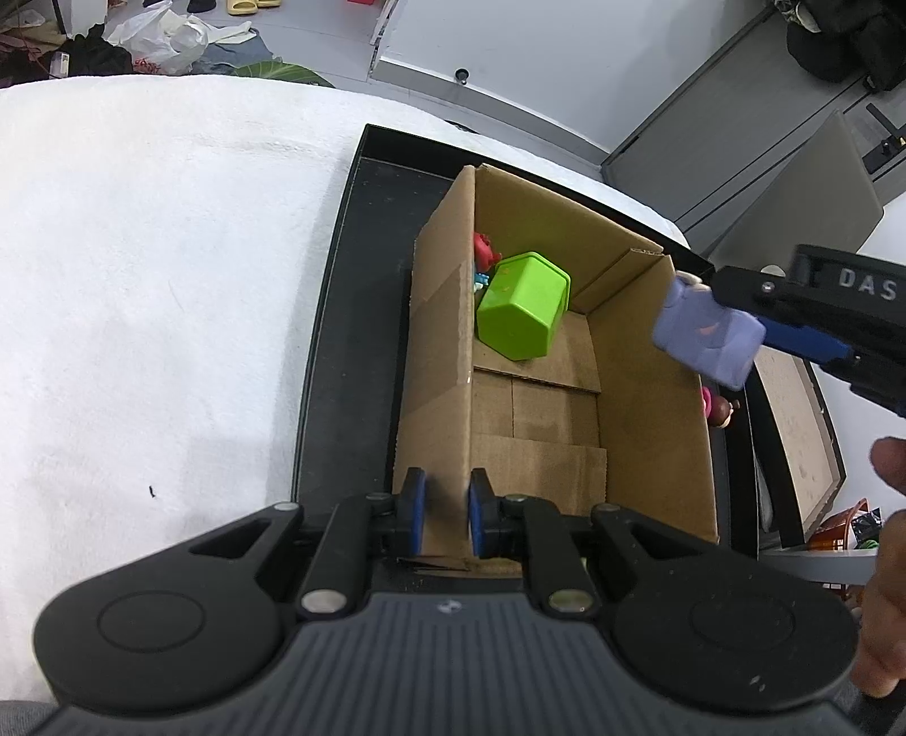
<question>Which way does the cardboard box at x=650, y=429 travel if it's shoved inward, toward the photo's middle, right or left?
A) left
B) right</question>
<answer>A</answer>
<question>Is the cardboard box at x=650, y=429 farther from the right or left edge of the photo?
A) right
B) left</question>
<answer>B</answer>
